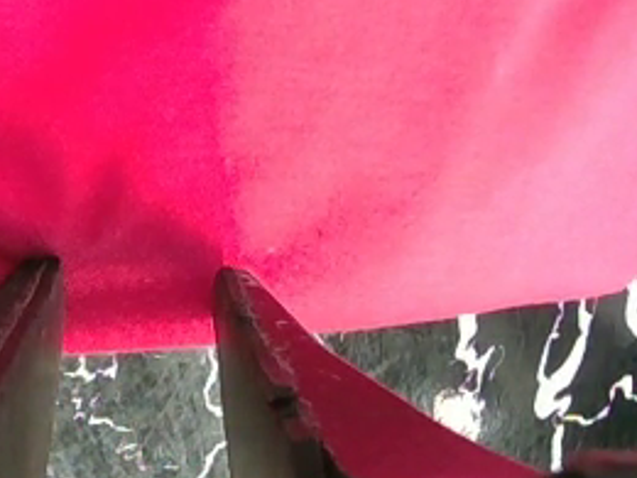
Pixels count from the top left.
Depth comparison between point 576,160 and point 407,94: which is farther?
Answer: Looking at point 576,160 and point 407,94, the one further back is point 576,160.
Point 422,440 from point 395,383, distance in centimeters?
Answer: The vector from point 422,440 to point 395,383 has a length of 15.0 centimeters.
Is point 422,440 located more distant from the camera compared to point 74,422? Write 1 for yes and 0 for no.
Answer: 0
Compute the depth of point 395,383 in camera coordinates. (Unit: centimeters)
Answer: The distance between the camera and point 395,383 comes out to 23.4 centimeters.
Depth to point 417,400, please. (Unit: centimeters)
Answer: In camera coordinates, point 417,400 has a depth of 24.2 centimeters.
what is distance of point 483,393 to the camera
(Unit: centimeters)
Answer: Point 483,393 appears at a camera distance of 26.2 centimeters.
